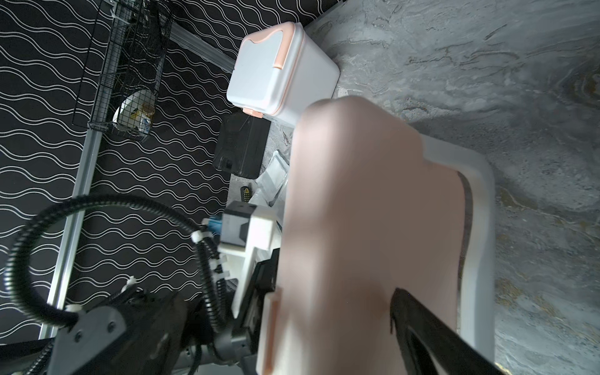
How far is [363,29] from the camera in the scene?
1.455 feet

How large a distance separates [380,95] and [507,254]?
0.28 meters

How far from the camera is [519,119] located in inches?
9.88

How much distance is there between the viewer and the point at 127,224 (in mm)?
617

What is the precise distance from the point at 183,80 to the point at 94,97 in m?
0.25

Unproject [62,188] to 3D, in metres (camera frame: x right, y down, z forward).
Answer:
(-0.588, 0.012, 0.541)

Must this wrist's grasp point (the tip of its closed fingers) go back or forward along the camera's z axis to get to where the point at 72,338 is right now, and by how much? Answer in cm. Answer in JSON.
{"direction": "forward", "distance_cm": 5.3}

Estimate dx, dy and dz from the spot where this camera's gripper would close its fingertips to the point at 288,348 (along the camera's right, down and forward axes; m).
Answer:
(-0.002, 0.021, 0.002)

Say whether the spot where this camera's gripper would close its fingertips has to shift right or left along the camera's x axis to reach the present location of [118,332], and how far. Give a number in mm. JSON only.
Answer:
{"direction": "left", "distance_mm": 118}

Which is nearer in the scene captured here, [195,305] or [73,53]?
[195,305]

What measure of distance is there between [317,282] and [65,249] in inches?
29.02

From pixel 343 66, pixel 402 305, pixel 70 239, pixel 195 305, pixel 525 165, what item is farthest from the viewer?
pixel 70 239

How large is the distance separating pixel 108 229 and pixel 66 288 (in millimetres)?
155

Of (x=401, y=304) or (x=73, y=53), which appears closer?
(x=401, y=304)

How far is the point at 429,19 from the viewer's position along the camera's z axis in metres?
0.35

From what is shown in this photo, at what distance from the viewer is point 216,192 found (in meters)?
0.80

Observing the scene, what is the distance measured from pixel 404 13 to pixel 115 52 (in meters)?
0.74

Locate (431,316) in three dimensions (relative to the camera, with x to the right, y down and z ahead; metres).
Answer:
(0.050, 0.044, 0.074)

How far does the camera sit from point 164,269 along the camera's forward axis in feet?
2.25

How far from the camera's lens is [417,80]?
346mm

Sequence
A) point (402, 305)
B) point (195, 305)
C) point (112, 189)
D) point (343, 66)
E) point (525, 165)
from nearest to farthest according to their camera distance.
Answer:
point (402, 305) → point (195, 305) → point (525, 165) → point (343, 66) → point (112, 189)

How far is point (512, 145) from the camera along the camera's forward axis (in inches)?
9.92

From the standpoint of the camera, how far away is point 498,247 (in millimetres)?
245

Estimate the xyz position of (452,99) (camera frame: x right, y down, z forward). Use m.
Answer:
(0.236, -0.114, 0.305)

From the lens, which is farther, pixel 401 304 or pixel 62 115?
pixel 62 115

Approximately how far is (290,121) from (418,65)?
0.792 feet

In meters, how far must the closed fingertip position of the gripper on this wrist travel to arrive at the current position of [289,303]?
0.007
